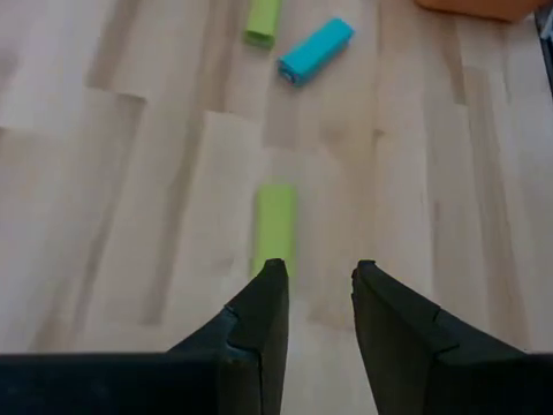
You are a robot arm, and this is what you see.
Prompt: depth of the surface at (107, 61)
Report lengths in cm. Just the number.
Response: 27.9

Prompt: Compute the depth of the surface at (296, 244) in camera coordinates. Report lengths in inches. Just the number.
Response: 10.0

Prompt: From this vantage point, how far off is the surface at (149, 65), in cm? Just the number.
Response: 28.4

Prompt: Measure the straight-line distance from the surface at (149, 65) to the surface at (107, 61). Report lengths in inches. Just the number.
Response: 1.2

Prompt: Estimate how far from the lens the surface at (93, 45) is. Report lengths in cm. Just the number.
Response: 28.2

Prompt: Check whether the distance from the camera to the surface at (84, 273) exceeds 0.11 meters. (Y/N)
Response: Y

